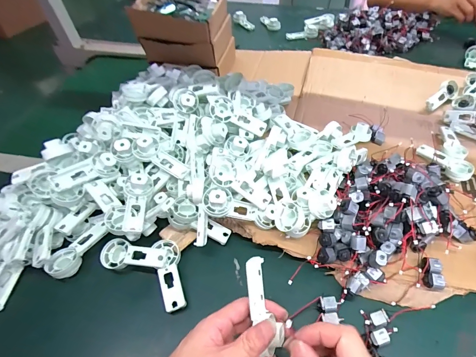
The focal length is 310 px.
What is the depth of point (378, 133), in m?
0.546
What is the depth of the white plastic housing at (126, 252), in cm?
41.5
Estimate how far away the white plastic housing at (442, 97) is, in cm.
63.4
